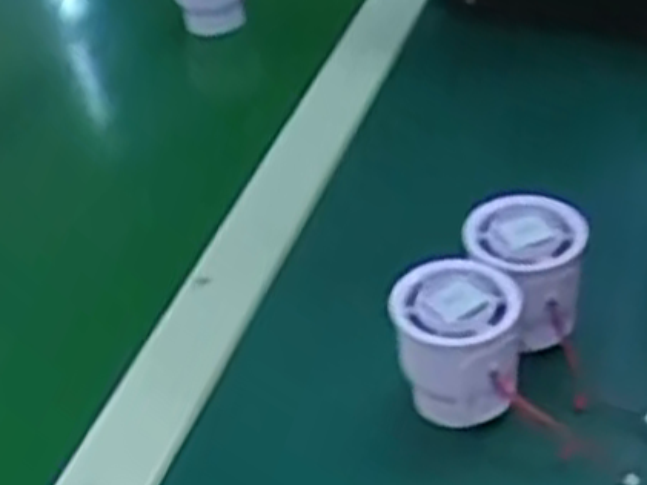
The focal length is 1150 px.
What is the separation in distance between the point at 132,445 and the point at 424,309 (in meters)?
0.142

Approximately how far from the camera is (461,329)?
0.458m

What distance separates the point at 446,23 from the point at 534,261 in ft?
1.221

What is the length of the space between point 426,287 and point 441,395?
0.149ft

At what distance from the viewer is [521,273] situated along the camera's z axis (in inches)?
19.21

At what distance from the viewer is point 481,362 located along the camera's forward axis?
46.0cm

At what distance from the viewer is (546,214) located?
507 millimetres

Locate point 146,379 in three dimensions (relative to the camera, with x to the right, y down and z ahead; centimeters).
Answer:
(-8.4, 6.6, 55.9)

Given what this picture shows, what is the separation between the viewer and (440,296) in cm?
47.3

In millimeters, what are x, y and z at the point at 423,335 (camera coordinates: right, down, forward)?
(40, 38, 464)

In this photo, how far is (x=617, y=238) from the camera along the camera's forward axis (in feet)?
2.221

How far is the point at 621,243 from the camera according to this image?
67.7cm

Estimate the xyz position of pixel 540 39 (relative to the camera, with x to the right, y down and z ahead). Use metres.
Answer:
(0.151, -0.142, 0.797)

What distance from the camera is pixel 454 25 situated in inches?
32.33

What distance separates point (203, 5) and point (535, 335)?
389mm

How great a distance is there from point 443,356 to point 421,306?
0.024 metres

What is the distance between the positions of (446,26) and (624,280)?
0.258m

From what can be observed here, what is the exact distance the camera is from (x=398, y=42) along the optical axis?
0.863 metres
